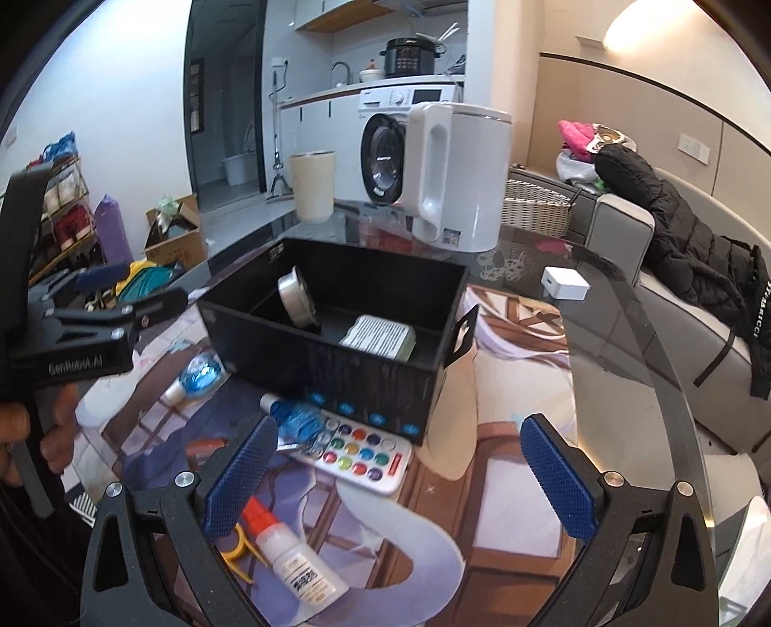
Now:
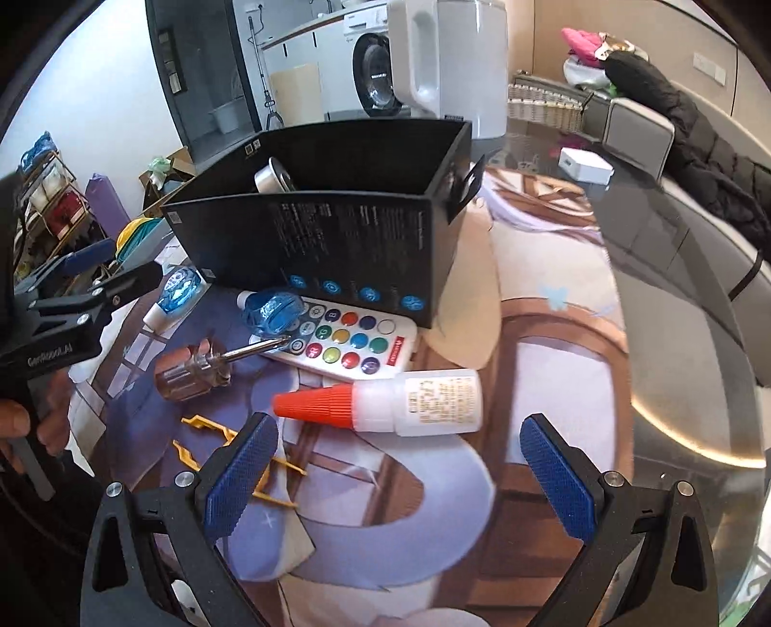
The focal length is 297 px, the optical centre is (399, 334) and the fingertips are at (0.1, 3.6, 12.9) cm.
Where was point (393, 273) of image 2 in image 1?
[400, 410]
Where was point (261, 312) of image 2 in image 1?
[290, 424]
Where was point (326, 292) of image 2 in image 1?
[341, 410]
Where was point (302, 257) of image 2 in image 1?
[327, 384]
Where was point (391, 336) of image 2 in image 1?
[391, 453]
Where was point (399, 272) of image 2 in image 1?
[404, 410]
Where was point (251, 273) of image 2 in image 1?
[273, 377]
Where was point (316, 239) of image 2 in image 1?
[342, 376]
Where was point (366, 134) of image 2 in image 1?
[381, 265]
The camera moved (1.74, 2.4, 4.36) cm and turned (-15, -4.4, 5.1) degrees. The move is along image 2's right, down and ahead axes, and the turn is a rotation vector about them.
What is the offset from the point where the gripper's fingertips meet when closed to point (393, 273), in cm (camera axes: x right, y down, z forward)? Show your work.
In image 1: (400, 410)
Lens distortion: small
Without the rotation = (400, 410) rotated by (15, 4.4, -5.1) degrees = (426, 329)
Disparity in y = 329 − 273 = 56 px
Pixels from centre = 329 − 334 = -5 px
Depth = (focal length × move down − pixels from centre × move ahead) / disparity = (297 × 2.4 − (-5) × 4.36) / 56 = (712.8 − (-21.8)) / 56 = 734.6 / 56 = 13.1 cm
Right of the camera = (x − centre x) × depth / focal length = (393 − 399) × 13.1 / 297 = -0.3 cm
Down from the camera = (y − centre y) × depth / focal length = (273 − 334) × 13.1 / 297 = -2.7 cm
From the fingertips = (right, down, depth) − fingertips = (-0.3, -2.7, 13.1) − (0.1, 3.6, 12.9) = (-0.4, -6.3, 0.2) cm
Is that point where the fingertips would close? no
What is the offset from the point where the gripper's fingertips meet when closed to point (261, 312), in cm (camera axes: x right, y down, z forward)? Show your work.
In image 1: (290, 424)
Lens distortion: small
Without the rotation = (290, 424) rotated by (15, 4.4, -5.1) degrees = (324, 350)
Disparity in x = 324 − 261 = 63 px
Pixels from centre = 324 − 399 = -75 px
Depth = (focal length × move right − pixels from centre × move ahead) / disparity = (297 × 1.74 − (-75) × 4.36) / 63 = (516.78 − (-327)) / 63 = 843.78 / 63 = 13.4 cm
Right of the camera ≈ -6.8 cm
Down from the camera ≈ -1.1 cm
From the fingertips = (right, down, depth) − fingertips = (-6.8, -1.1, 13.4) − (0.1, 3.6, 12.9) = (-6.9, -4.7, 0.5) cm
Is that point where the fingertips would close? no
